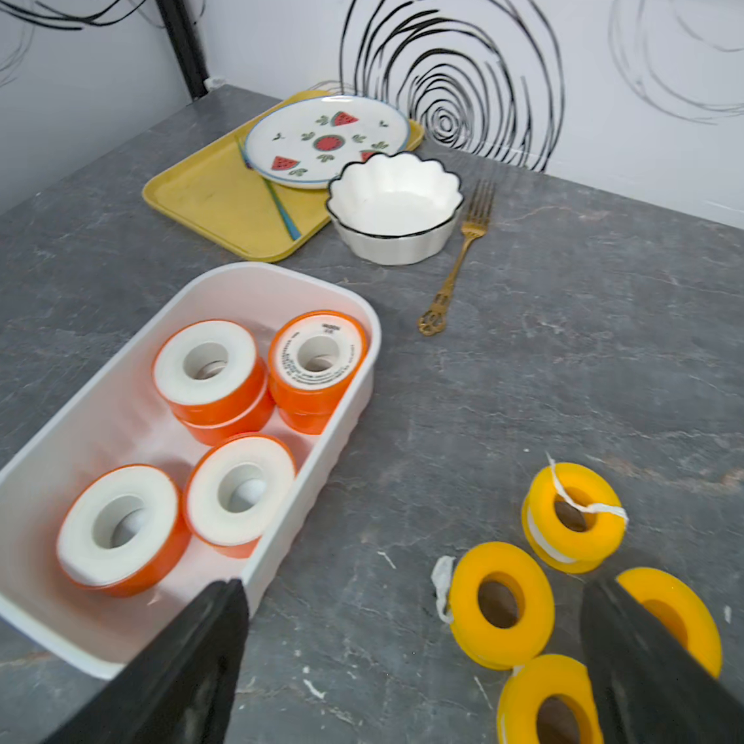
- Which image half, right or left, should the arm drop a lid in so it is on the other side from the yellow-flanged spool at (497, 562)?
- Left.
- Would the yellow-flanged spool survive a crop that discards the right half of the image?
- No.
